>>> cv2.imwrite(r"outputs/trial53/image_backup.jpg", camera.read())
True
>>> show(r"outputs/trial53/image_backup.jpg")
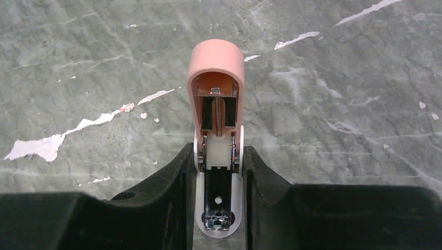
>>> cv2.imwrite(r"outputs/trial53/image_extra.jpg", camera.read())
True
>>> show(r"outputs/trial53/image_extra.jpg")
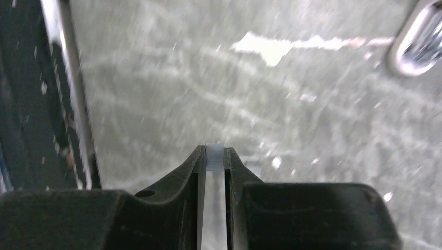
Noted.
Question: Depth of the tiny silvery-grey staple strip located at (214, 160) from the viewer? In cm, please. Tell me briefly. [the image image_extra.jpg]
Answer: I'd estimate 15.6 cm.

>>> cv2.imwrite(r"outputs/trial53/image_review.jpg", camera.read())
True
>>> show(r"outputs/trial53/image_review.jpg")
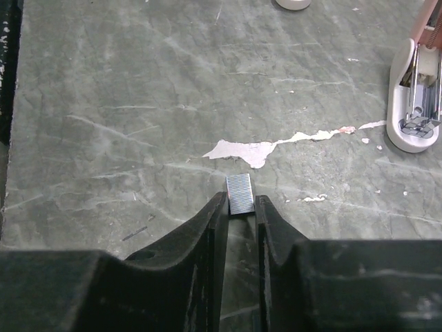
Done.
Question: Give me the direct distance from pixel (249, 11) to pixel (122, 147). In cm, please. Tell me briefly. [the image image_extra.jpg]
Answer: My estimate is 12.9 cm.

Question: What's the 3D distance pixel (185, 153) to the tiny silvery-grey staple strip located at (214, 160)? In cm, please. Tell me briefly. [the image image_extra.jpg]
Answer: approx 2.4 cm

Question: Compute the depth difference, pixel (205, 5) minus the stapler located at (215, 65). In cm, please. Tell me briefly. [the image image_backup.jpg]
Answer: My estimate is 6.2 cm.

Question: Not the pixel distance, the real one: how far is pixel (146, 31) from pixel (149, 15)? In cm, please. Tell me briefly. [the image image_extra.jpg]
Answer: Best guess: 1.0 cm.

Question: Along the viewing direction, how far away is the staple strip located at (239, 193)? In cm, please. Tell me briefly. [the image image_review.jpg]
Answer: Close to 15.4 cm.

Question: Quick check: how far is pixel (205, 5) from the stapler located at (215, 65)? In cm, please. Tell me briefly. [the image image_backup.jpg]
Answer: Roughly 8.2 cm.

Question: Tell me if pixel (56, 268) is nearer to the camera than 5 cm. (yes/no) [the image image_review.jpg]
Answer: yes

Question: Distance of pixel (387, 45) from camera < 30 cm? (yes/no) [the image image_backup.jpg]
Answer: yes

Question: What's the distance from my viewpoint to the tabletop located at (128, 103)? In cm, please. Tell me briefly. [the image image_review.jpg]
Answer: I'd estimate 18.1 cm.

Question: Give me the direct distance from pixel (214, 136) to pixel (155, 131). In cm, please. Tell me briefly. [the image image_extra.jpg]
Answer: Around 4.3 cm.

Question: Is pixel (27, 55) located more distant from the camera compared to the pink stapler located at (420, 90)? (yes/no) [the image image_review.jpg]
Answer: yes

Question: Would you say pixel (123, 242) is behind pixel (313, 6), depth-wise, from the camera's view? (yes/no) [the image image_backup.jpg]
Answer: no

